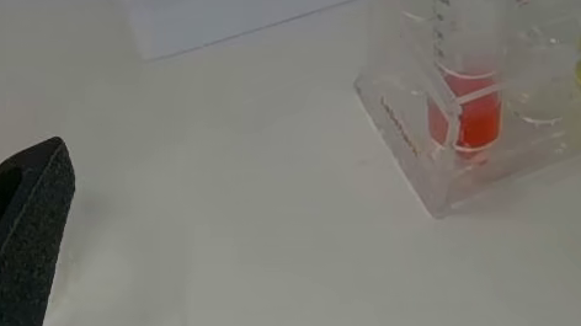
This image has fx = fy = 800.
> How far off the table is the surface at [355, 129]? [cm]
0.0 centimeters
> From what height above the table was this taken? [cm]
31.9 centimeters
